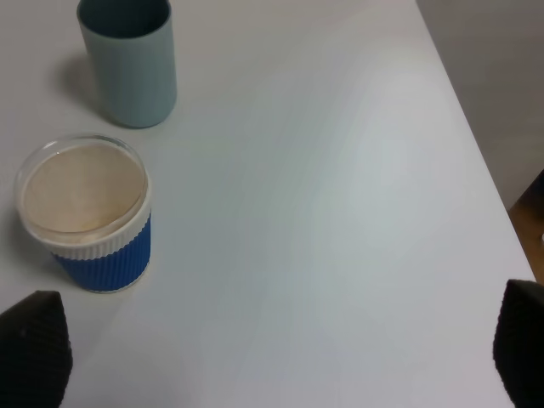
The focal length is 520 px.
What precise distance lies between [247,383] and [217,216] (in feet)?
0.432

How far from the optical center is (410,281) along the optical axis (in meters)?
0.391

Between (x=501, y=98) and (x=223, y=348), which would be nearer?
(x=223, y=348)

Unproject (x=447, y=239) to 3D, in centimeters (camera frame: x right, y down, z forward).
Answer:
(14.0, 2.8, 42.0)

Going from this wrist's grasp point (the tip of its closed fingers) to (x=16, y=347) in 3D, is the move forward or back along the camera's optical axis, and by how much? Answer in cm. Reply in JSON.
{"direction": "back", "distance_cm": 2.6}

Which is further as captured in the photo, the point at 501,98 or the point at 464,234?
the point at 501,98

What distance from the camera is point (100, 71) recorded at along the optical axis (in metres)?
0.396

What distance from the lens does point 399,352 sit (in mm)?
356

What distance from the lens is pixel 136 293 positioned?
35.8cm

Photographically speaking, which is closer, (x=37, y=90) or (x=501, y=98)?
(x=37, y=90)

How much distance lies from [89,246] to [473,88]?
2.467ft

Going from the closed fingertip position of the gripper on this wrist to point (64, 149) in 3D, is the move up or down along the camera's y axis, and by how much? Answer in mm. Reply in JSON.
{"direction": "up", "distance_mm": 64}

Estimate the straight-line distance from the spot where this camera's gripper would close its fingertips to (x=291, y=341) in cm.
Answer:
23.9

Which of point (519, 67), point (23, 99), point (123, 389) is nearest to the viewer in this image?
point (123, 389)

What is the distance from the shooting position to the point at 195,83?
49.5 cm

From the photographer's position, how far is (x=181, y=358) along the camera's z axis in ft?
1.097

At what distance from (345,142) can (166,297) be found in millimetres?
218

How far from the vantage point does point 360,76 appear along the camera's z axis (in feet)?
1.750

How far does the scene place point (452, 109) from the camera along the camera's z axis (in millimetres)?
521

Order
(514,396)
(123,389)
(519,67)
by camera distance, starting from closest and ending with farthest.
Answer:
(514,396)
(123,389)
(519,67)

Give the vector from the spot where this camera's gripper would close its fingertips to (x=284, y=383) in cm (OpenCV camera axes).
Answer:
(0.4, 8.5, 21.3)

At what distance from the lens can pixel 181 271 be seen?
14.65 inches

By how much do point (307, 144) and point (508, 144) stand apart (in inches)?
26.29

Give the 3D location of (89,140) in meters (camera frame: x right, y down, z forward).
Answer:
(-0.114, -0.040, 0.324)

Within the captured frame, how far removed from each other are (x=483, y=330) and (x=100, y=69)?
340 millimetres

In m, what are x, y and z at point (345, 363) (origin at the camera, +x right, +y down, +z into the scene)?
(0.048, 0.106, 0.346)
